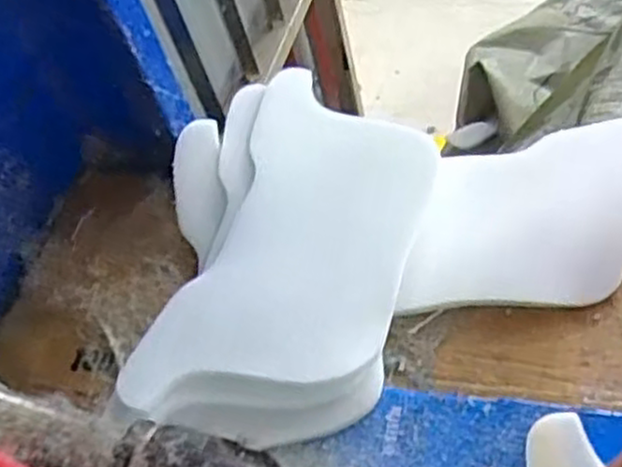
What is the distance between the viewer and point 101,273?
51.8 centimetres

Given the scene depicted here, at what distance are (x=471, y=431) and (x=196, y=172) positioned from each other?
24.9 cm

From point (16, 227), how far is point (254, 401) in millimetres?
225

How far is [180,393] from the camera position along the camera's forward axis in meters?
0.42

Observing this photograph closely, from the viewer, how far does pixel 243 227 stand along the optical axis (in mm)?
486

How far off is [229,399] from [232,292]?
0.218ft

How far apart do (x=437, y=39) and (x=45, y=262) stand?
44.89 inches

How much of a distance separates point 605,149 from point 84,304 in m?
0.36

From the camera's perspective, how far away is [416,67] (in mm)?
1489

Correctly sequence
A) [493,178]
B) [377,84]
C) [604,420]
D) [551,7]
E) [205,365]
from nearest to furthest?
[604,420] < [205,365] < [493,178] < [551,7] < [377,84]

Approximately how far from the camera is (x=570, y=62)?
0.87 m

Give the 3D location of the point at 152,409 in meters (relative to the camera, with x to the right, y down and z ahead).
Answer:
(-0.088, 0.098, 0.422)

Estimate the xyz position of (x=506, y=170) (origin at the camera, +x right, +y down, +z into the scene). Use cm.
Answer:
(12.9, -4.2, 49.1)

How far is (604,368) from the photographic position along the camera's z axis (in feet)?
1.34

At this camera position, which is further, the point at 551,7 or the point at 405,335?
the point at 551,7

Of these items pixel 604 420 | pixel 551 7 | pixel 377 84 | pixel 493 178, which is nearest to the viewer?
pixel 604 420

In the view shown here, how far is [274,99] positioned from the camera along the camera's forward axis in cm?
53.7

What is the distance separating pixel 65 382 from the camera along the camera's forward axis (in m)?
0.48

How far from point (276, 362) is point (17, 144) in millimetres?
244

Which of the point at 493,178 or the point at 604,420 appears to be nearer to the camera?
the point at 604,420

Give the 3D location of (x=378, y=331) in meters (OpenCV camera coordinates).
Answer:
(0.039, 0.056, 0.431)

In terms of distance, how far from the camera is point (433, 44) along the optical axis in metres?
1.50

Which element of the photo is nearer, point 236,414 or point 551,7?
point 236,414
